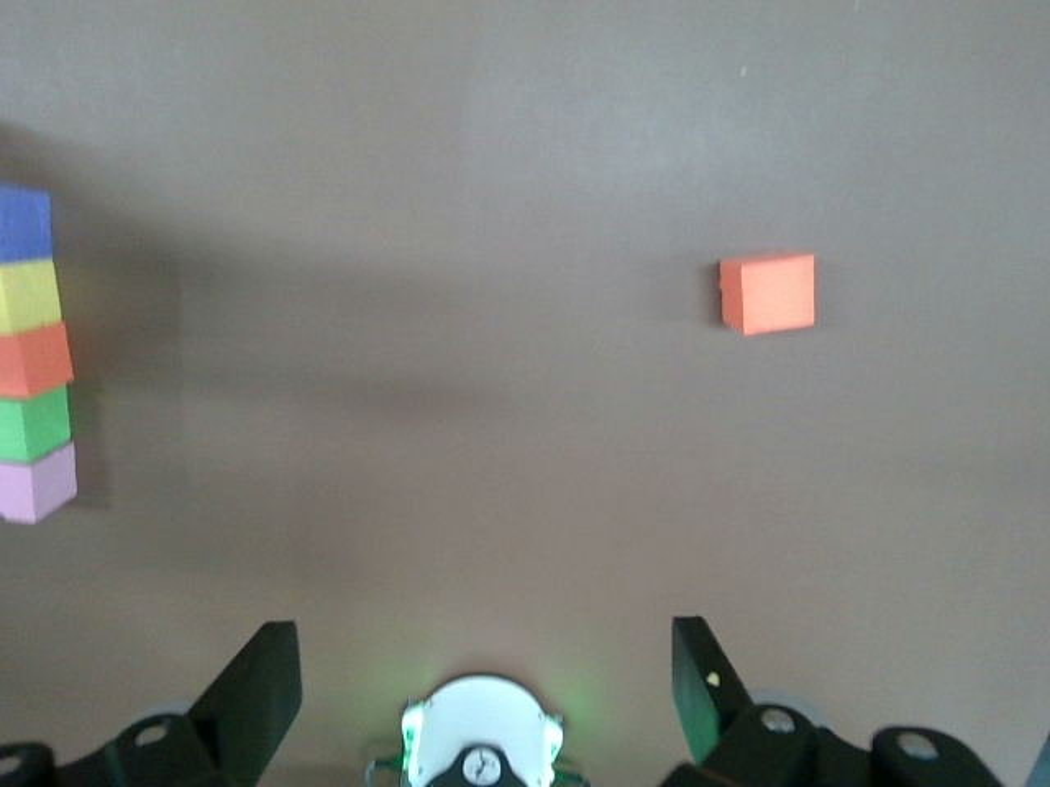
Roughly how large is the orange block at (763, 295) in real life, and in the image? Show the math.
Real span ≈ 7.6 cm
Opposite edges: (722, 295), (814, 295)
Span in pixels = 814 - 722 = 92 px
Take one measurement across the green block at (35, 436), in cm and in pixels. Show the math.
Real span ≈ 5.9 cm
Opposite edges: (35, 397), (35, 459)
Span in pixels = 459 - 397 = 62 px
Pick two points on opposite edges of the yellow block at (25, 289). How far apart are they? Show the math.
Real span ≈ 5.7 cm
Opposite edges: (22, 263), (31, 328)
Span in pixels = √((31 - 22)² + (328 - 263)²) = 66 px
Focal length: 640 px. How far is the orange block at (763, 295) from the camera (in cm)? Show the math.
Depth = focal length · real span / span in pixels = 640 · 7.6 / 92 = 52.9 cm
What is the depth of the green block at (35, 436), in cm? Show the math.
Depth = focal length · real span / span in pixels = 640 · 5.9 / 62 = 60.9 cm
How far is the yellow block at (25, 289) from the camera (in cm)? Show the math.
Depth = focal length · real span / span in pixels = 640 · 5.7 / 66 = 55.3 cm
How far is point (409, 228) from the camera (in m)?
0.578
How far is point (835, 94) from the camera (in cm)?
54.6
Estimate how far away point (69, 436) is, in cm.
63.1
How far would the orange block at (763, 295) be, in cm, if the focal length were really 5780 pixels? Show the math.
Depth = focal length · real span / span in pixels = 5780 · 7.6 / 92 = 477.5 cm
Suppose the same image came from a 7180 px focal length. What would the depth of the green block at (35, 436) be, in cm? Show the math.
Depth = focal length · real span / span in pixels = 7180 · 5.9 / 62 = 683.3 cm
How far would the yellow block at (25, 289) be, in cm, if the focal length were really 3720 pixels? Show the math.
Depth = focal length · real span / span in pixels = 3720 · 5.7 / 66 = 321.3 cm
